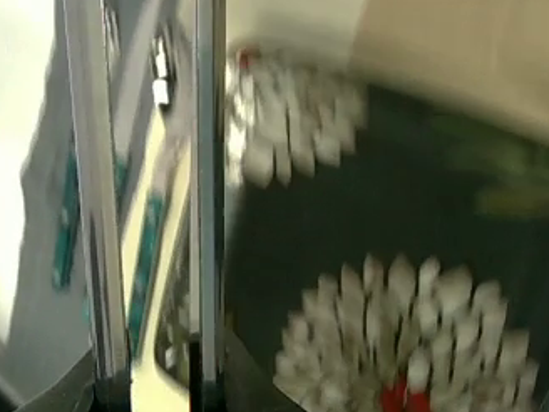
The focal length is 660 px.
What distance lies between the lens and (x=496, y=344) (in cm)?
27.5

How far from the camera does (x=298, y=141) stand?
1.055 feet

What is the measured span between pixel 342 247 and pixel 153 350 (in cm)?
15.1

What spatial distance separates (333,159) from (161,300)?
145 millimetres

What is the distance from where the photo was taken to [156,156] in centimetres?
38.9

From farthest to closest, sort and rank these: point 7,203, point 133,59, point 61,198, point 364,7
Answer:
point 7,203, point 61,198, point 133,59, point 364,7

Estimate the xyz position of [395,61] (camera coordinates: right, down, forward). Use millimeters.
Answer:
(51, -62, 298)

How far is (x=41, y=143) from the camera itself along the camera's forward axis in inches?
17.50

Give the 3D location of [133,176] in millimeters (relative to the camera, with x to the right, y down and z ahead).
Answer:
(-87, -18, 402)

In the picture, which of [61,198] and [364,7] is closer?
[364,7]

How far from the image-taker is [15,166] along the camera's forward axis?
475mm

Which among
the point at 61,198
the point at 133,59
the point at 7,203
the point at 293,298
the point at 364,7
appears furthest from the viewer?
the point at 7,203

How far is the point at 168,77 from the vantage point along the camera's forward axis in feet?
1.179

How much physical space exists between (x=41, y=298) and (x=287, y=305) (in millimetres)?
224

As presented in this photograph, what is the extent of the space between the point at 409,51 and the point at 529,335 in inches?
4.98

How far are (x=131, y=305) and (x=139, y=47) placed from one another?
15.7cm

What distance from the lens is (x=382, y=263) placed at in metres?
0.305

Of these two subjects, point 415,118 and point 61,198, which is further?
point 61,198

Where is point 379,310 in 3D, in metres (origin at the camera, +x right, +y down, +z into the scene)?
(0.047, 0.048, 0.308)

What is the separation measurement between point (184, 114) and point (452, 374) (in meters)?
0.189

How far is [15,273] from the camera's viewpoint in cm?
48.8

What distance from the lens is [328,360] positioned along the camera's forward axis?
32.5cm

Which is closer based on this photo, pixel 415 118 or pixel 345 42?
pixel 415 118
